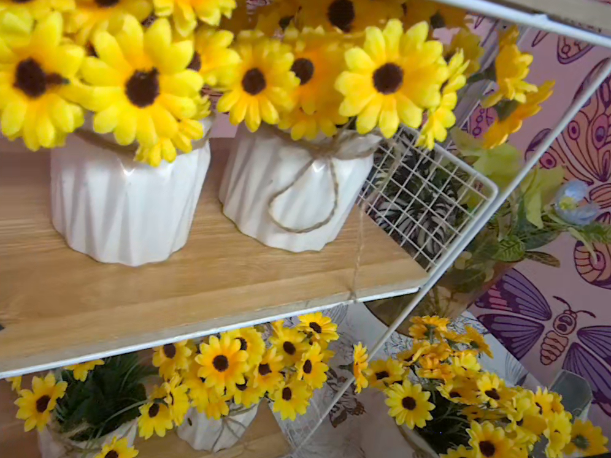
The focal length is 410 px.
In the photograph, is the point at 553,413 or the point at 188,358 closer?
the point at 188,358

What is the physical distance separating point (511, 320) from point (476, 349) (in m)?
0.356

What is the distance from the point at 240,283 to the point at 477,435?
27.0 centimetres

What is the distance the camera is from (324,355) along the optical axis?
0.373 m

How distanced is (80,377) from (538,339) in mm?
751

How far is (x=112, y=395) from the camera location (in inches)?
11.77

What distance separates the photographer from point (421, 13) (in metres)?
0.206

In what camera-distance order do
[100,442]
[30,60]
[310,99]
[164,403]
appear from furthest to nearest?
[164,403], [100,442], [310,99], [30,60]

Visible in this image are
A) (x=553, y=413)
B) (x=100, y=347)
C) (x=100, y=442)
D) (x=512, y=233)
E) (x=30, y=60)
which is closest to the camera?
(x=30, y=60)

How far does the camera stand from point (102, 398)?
291 mm

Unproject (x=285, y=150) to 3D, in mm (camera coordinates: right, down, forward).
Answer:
(-15, -43, 257)

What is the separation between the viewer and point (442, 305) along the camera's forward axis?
0.690 meters

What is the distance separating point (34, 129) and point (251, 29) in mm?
113

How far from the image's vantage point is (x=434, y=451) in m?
0.440

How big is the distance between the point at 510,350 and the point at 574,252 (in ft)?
0.592

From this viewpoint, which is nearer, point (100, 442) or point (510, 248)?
point (100, 442)

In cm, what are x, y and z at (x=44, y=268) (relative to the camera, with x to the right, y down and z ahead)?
(-14.0, 1.9, 19.4)

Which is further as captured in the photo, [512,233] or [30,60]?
[512,233]

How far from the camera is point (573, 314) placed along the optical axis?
77.2 cm

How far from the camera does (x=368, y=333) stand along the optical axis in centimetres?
67.8

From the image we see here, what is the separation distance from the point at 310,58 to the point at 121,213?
0.371 feet

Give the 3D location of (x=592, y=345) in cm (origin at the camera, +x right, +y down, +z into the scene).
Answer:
(40.0, 16.7, 75.5)

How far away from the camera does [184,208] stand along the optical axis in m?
0.226
